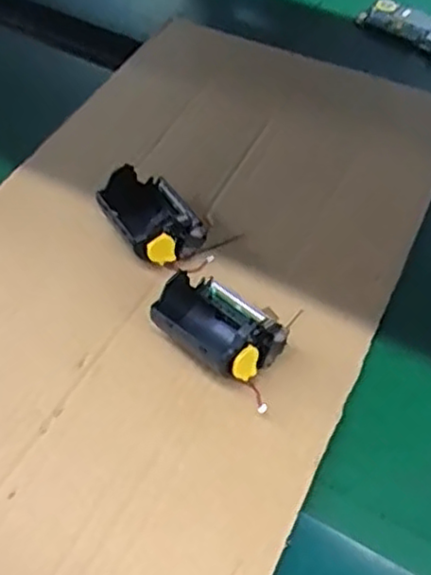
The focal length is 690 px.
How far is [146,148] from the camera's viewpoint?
21.46 inches

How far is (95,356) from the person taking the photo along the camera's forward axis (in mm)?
420

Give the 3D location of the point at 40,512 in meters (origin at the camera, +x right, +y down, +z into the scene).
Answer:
(-0.090, 0.115, 0.353)

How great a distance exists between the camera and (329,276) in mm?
482

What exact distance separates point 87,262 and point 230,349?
0.422 ft

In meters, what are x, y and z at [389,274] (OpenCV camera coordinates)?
(0.122, -0.009, 0.486)

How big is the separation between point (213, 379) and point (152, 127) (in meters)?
0.239

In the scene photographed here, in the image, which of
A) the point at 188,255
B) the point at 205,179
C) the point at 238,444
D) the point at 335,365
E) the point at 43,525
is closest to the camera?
the point at 43,525

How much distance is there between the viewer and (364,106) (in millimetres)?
570

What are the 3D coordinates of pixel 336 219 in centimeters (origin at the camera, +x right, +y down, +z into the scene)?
(8.8, -5.0, 50.8)

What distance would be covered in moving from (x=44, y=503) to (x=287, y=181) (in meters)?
0.299

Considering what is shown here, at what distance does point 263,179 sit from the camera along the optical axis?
0.537 meters

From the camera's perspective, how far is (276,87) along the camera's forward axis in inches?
22.93

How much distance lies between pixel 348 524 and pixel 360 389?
89 millimetres

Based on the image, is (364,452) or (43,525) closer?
(43,525)

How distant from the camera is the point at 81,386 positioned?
405mm

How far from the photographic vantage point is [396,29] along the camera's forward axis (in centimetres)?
69.1

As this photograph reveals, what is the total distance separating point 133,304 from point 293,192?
0.159 metres

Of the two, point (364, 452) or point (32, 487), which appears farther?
point (364, 452)

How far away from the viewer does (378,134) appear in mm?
557

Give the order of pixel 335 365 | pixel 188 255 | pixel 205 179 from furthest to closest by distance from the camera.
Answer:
pixel 205 179
pixel 188 255
pixel 335 365

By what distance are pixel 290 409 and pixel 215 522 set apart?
8.5 cm

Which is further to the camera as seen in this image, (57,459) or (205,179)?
(205,179)
